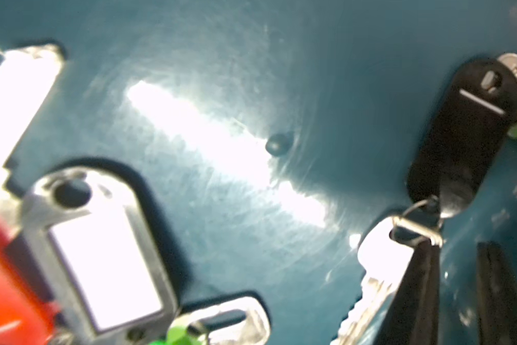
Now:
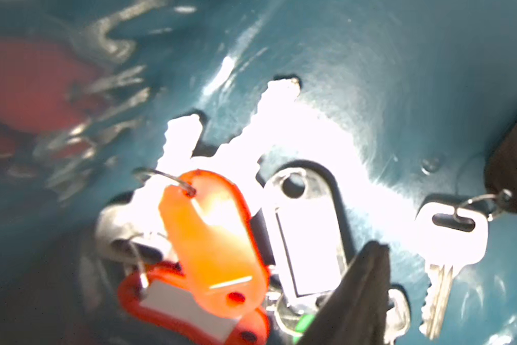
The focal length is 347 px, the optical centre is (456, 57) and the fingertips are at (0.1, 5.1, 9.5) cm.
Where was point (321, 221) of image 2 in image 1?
[123, 233]
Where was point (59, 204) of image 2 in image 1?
out of view
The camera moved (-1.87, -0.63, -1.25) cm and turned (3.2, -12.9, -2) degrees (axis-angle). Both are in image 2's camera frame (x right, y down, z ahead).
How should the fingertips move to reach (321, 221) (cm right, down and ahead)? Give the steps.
Match in image 1: (123, 233)
Lens distortion: small
Corrected for the turn = (123, 233) rotated by (-3.2, 12.9, 2) degrees = (237, 218)
Disparity in x = 237 − 321 = -84 px
Pixels from centre = 237 − 456 = -219 px
Depth = (focal length × move right − pixels from centre × move ahead) ÷ disparity = (347 × (-1.87) − (-219) × (-1.25)) ÷ (-84) = (-648.89 − 273.75) ÷ (-84) = -922.64 ÷ (-84) = 11.0 cm
Right of the camera ≈ -4.3 cm
Down from the camera ≈ 4.8 cm
Offset = (right, down, depth) − fingertips = (-4.3, 4.8, 11.0) − (0.1, 5.1, 9.5) = (-4.4, -0.3, 1.5) cm
If I closed now, would that point be between the fingertips? maybe
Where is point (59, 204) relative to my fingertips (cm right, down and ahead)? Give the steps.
Match in image 1: out of view, so can't triangulate
Depth ≈ 9.3 cm
Right of the camera ≈ -10.6 cm
Down from the camera ≈ 3.6 cm
Offset = (right, down, depth) − fingertips = (-10.6, 3.6, 9.3) − (0.1, 5.1, 9.5) = (-10.7, -1.5, -0.2) cm
If I closed now, would that point be between the fingertips? no
